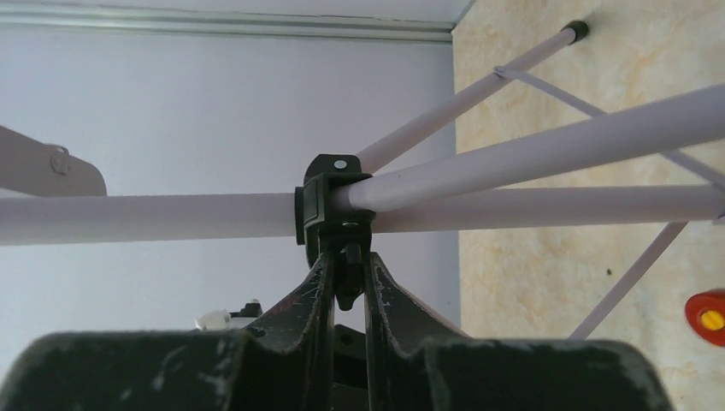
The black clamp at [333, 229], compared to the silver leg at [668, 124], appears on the left side in the image.
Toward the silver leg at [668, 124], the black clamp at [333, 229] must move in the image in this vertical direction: up.
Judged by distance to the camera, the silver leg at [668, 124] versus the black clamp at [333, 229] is closer.
